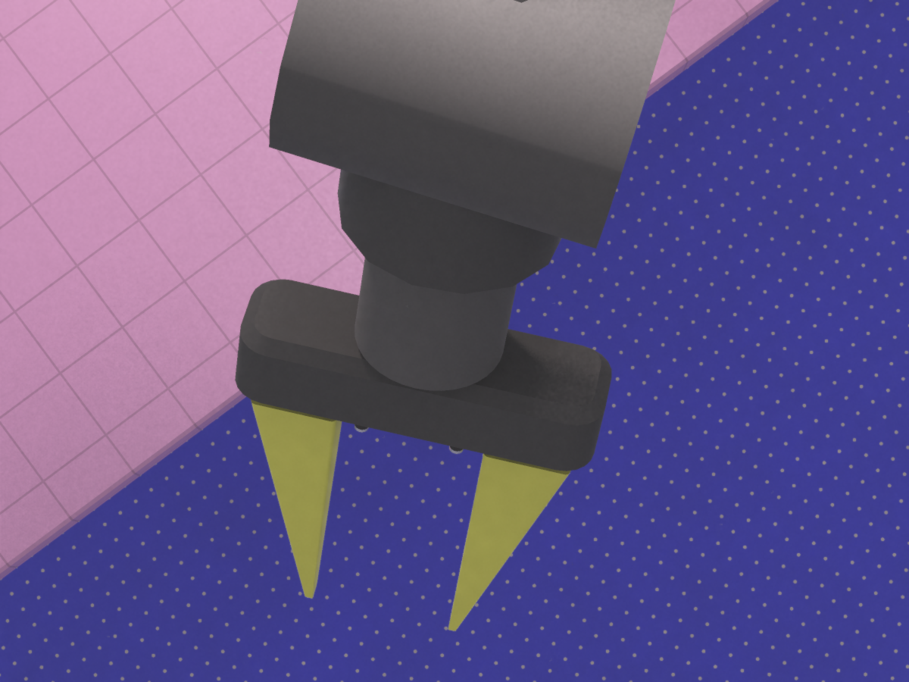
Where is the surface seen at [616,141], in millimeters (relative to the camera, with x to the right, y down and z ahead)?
(48, -59, 811)

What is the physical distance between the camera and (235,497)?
2.069m

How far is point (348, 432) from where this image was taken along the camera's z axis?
2074 millimetres

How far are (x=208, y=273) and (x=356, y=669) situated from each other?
27.52 inches

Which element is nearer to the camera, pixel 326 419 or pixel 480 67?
pixel 480 67

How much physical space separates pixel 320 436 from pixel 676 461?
1.119 meters

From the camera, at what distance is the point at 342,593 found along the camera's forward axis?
6.768 feet

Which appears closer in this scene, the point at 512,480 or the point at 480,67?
the point at 480,67

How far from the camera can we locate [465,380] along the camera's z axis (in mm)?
929

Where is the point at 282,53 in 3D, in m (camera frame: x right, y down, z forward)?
(-0.090, -0.149, 1.430)

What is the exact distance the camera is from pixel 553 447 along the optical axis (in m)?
0.945

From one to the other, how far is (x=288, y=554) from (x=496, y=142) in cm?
127.5

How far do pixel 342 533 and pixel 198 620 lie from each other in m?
0.125

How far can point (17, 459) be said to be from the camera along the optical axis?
141.0 cm

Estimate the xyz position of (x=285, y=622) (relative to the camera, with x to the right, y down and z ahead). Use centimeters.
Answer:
(-12.7, 21.1, 206.1)

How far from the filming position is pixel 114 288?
1.419 m

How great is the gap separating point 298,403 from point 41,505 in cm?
48.6

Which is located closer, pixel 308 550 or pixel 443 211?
pixel 443 211

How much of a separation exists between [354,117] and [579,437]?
0.559ft

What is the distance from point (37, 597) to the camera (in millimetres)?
2062

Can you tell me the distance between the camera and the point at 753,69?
2101 mm
